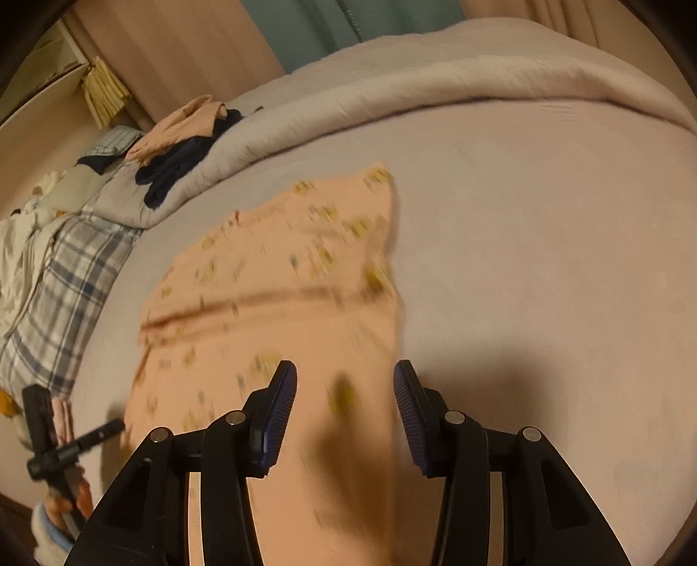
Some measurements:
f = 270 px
What's the z-distance of pixel (x=272, y=510) from the camera? In centimetres, please.
10.7
I need the actual distance from pixel (x=556, y=220) to pixel (x=388, y=455), not the on-screen one. In centimetres, please.
17.5
Estimate the distance that separates pixel (x=133, y=233) and pixel (x=514, y=134). In centimetres, please.
91.8
Which of the two, pixel (x=556, y=220) or pixel (x=388, y=455), is further from the camera?
pixel (x=556, y=220)
Estimate depth: pixel (x=494, y=271). In centimetres, please.
13.9
Give the depth of pixel (x=133, y=233) relative to the camera. In centimetres, please.
59.8
